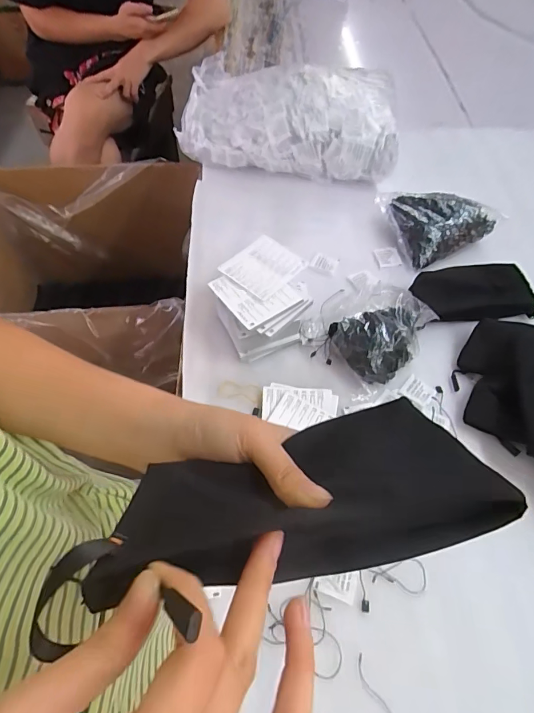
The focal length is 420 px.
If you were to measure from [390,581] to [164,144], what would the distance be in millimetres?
1554

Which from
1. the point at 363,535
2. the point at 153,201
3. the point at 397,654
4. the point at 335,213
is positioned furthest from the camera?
the point at 153,201

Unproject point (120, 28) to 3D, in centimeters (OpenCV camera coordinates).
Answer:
(-40.5, -90.7, 116.0)

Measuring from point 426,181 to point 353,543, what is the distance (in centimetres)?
103.6

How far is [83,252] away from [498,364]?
4.130 ft

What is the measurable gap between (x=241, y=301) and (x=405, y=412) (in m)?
0.36

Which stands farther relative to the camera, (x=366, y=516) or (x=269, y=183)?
(x=269, y=183)

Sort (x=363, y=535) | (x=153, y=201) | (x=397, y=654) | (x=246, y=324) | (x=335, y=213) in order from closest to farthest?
(x=363, y=535) < (x=397, y=654) < (x=246, y=324) < (x=335, y=213) < (x=153, y=201)

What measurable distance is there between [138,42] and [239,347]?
1.13 meters

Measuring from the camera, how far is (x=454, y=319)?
62.1cm

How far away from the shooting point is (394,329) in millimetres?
559

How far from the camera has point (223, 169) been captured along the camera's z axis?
846 mm

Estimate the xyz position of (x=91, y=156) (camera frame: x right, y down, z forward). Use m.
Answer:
(-0.561, -0.638, 1.336)

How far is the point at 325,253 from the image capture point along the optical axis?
72.1cm

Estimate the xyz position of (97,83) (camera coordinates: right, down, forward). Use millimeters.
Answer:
(-480, -771, 1185)

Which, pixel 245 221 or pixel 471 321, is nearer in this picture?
pixel 471 321

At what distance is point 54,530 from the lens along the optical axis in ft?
0.80

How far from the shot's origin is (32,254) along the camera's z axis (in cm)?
133.1

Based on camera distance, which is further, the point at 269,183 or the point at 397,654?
the point at 269,183

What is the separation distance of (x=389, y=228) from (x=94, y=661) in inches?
27.46

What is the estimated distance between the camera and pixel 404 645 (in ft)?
1.34

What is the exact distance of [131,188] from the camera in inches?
48.39

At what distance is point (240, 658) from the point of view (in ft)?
0.48
